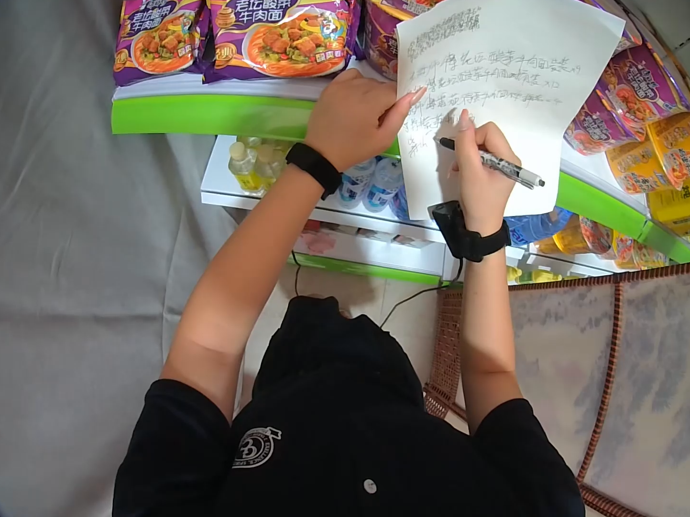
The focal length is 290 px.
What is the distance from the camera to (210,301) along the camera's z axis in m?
0.25

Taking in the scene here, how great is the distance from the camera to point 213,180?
2.285ft

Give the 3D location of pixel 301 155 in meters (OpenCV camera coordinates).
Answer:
(-0.044, -0.100, 0.274)

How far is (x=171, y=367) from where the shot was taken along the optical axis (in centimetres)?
21.4

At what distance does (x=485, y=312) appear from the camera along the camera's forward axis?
12.14 inches

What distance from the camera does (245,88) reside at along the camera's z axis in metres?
0.28

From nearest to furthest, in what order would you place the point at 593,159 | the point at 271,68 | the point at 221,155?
the point at 271,68
the point at 593,159
the point at 221,155

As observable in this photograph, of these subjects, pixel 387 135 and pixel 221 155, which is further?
pixel 221 155

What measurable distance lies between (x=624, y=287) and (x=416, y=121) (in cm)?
55.2

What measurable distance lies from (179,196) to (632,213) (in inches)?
37.49

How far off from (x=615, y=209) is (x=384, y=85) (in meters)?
0.47

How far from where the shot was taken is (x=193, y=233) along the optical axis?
67.4 centimetres

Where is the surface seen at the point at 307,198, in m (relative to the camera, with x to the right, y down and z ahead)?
(-0.035, -0.057, 0.271)

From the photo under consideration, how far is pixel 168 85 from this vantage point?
26.1 centimetres

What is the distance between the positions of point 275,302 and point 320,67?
3.924 feet

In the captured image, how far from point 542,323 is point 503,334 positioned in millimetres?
484

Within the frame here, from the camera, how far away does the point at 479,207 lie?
261 mm

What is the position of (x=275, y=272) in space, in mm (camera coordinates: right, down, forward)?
(-67, 13, 279)

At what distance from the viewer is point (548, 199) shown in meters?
0.32

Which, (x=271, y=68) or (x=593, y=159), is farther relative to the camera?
(x=593, y=159)

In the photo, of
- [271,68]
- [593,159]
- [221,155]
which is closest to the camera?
[271,68]

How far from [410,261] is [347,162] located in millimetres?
1013

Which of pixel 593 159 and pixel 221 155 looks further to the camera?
pixel 221 155
